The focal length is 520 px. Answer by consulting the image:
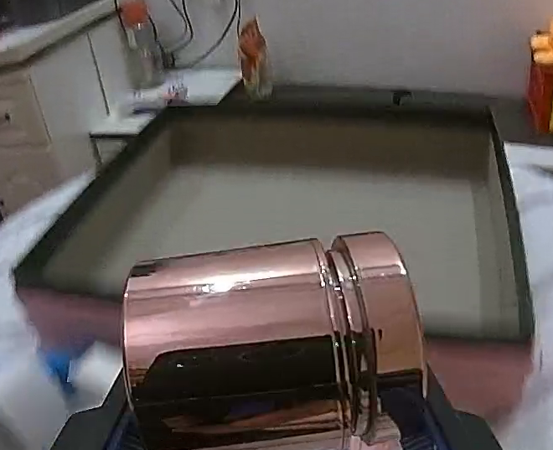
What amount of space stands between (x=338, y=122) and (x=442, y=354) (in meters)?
0.245

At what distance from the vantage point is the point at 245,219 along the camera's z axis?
38.1 cm

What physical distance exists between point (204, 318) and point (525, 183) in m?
0.365

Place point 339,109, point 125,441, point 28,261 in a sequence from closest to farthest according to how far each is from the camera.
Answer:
point 125,441 < point 28,261 < point 339,109

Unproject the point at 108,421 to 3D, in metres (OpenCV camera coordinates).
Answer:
(-0.032, 0.037, 0.089)

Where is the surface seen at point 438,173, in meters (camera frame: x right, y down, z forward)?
(0.131, -0.042, 0.404)

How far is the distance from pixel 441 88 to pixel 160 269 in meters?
1.362

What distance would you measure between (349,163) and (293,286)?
0.339 m

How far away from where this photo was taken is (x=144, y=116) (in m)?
1.271

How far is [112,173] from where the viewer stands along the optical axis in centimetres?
37.0

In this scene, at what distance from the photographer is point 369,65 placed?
4.421ft

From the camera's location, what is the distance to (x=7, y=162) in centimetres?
120.3

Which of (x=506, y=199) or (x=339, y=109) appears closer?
(x=506, y=199)

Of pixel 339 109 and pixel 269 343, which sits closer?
pixel 269 343

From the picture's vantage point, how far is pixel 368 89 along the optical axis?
136.5 cm

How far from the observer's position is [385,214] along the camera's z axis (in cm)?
36.7

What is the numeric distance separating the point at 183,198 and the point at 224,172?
0.151 feet

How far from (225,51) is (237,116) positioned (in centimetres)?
108.7

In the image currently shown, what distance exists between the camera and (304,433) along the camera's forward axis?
93mm

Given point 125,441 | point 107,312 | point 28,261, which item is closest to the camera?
point 125,441

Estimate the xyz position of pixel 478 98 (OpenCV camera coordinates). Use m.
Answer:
(0.532, -0.335, 1.262)

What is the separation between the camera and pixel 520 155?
1.010m
